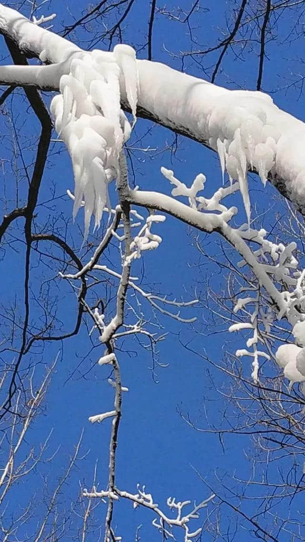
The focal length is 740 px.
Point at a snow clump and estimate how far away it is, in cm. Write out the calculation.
Pixel: (96, 123)
Edges: (85, 236), (102, 51)
Span in the image = √((102 − 85)² + (236 − 51)²) = 186 px
Physical span ≈ 48.5 cm
Depth = focal length × physical span ÷ span in the image = 740 × 48.5 ÷ 186 = 193.0 cm
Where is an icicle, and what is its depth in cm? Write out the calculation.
Pixel: (128, 74)
Edges: (123, 45), (133, 125)
Span in the image = √((133 − 123)² + (125 − 45)²) = 81 px
Physical span ≈ 22.7 cm
Depth = focal length × physical span ÷ span in the image = 740 × 22.7 ÷ 81 = 207.4 cm
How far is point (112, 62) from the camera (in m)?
2.06
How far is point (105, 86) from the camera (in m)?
1.96
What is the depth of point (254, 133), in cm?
179.6
